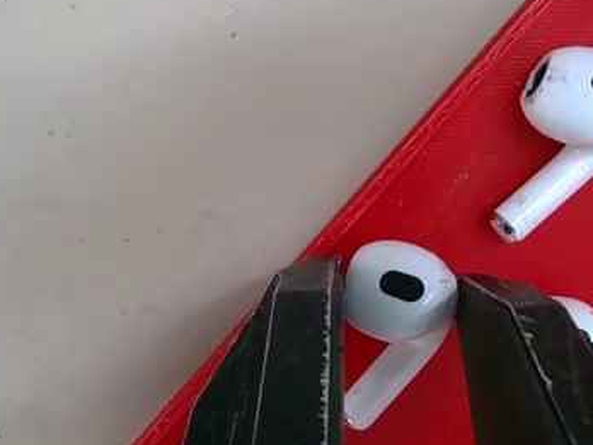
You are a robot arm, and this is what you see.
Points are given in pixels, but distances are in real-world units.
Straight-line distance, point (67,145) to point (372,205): 5 cm.
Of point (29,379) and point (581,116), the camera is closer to point (581,116).
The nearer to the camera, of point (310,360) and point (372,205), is point (310,360).
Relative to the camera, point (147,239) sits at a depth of 11 cm.
